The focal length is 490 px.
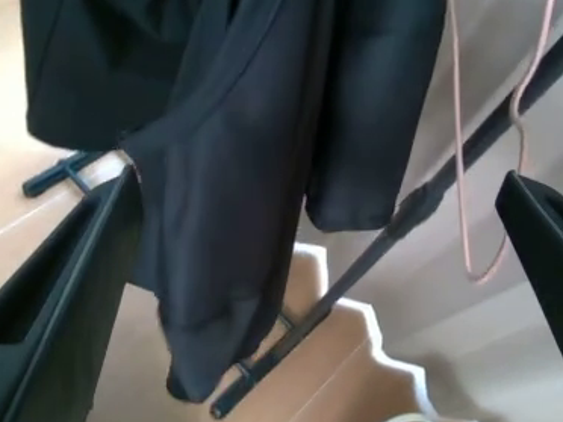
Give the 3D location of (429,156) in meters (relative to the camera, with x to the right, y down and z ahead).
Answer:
(0.240, -0.089, 0.791)

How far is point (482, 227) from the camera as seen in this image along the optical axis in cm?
77.5

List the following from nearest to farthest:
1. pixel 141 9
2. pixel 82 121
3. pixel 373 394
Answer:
pixel 141 9 < pixel 82 121 < pixel 373 394

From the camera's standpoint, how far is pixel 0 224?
1189 mm

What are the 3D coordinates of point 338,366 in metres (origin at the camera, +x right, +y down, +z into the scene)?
(0.137, 0.375, 1.175)

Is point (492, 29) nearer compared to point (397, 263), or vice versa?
point (492, 29)

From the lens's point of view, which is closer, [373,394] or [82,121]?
[82,121]

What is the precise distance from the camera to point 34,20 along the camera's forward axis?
452mm

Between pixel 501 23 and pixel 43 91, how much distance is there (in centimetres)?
52.5

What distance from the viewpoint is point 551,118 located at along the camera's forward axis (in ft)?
1.959

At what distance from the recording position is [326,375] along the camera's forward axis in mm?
1157

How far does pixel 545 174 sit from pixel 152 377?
86.8 cm

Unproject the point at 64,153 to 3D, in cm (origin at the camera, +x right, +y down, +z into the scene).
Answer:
(-58.6, -15.6, 131.8)

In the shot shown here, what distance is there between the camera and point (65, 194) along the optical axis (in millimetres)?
1266

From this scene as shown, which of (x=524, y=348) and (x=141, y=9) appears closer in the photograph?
(x=141, y=9)

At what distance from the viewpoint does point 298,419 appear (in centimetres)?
110.0

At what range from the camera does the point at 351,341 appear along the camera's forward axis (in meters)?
1.209

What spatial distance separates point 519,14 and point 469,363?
0.772 metres

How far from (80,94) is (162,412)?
2.435ft

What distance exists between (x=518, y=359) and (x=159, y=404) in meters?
0.747

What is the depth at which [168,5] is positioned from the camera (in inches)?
20.09

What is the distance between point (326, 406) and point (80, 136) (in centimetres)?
82.2

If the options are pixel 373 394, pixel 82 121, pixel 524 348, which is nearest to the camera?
pixel 82 121
